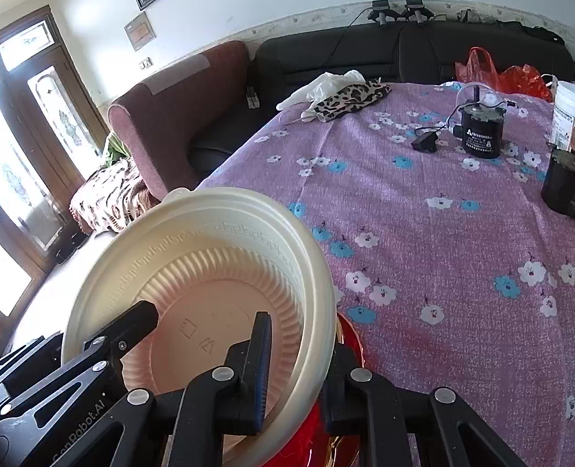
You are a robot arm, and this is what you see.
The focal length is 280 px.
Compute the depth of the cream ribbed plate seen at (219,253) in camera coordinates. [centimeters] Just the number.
15.8

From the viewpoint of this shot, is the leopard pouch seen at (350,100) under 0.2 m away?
no

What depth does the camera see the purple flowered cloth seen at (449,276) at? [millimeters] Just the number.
192

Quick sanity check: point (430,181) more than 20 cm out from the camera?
yes

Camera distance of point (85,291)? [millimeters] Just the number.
129

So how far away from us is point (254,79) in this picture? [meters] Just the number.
1.463

